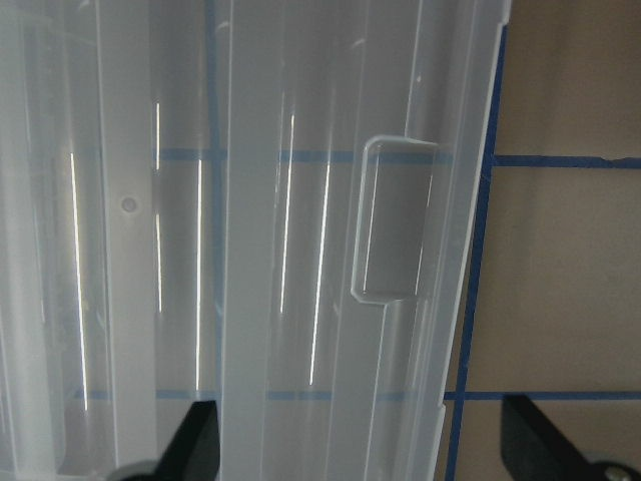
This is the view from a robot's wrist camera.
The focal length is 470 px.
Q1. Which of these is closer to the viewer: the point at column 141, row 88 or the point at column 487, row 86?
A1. The point at column 487, row 86.

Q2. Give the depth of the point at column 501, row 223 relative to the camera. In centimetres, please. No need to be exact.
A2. 43 centimeters.

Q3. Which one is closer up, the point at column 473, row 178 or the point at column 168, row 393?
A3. The point at column 473, row 178.

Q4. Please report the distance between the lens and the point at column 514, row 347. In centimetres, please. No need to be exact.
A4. 46 centimeters.

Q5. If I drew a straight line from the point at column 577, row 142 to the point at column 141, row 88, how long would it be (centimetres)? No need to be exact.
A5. 38 centimeters.

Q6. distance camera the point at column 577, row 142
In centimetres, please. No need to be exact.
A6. 41 centimeters.

